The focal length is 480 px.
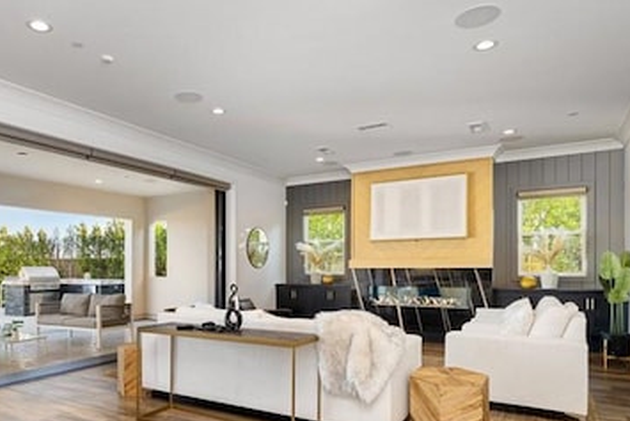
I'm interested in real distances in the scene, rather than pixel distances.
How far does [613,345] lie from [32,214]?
1150 centimetres

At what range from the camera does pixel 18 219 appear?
10899 millimetres

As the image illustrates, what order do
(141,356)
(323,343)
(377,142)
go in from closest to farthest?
(323,343) < (141,356) < (377,142)

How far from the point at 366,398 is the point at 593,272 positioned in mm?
5528

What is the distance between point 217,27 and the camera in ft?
11.8

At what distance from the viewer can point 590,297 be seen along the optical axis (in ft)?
22.3

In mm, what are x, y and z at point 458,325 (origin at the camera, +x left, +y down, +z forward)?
(-2120, 1797, 7563)

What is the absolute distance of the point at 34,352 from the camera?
19.4 ft

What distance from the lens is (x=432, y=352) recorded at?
6671 mm

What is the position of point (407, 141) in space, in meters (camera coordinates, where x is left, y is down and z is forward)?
(-1.17, -0.88, 6.96)

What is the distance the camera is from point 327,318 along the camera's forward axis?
3.26 meters

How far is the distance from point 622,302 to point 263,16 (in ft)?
17.6

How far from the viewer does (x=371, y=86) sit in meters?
4.93

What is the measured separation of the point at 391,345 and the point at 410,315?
16.2ft

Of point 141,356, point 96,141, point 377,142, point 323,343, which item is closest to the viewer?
point 323,343

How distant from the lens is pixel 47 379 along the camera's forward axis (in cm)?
447

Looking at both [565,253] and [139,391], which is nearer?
[139,391]

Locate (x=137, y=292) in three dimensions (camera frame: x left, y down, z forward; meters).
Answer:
(4.09, 1.87, 10.38)

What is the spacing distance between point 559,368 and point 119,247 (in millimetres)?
10342

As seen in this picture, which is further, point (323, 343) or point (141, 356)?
point (141, 356)

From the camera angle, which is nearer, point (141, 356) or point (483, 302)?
point (141, 356)

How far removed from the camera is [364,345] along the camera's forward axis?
3.12 meters

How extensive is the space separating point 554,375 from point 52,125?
5.08m
